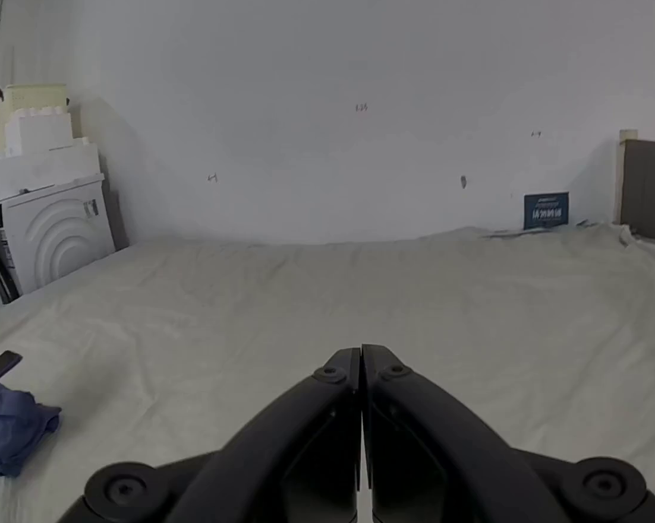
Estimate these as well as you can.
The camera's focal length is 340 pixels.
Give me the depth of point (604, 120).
roughly 0.837 m

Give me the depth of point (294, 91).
roughly 1.101 m

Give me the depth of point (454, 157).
roughly 1.045 m

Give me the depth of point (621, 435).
roughly 0.279 m

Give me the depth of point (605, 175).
roughly 0.907 m

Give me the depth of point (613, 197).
roughly 0.923 m

